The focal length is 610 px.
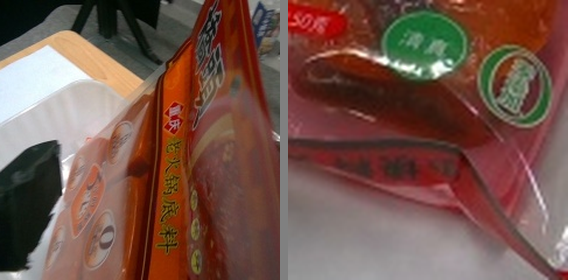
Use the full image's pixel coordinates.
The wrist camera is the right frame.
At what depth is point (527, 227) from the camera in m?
0.130

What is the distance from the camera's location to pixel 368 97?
12.9 cm

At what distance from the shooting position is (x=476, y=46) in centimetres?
12.7

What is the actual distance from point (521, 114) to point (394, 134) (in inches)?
1.02

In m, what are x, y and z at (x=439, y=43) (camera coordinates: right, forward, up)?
(0.002, 0.127, 0.019)

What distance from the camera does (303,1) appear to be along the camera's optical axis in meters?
0.134

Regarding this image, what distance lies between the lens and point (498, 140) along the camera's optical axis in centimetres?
12.3

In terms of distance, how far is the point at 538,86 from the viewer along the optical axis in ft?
0.424

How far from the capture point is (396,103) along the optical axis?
0.127m

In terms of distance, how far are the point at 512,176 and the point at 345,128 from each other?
0.118 ft

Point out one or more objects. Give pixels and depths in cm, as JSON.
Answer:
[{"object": "snack packet", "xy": [416, 52], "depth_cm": 12.5}]

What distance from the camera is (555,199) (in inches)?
5.30

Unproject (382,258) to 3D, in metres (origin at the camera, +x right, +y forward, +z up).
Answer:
(-0.010, 0.126, -0.025)

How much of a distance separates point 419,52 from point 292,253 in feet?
0.161
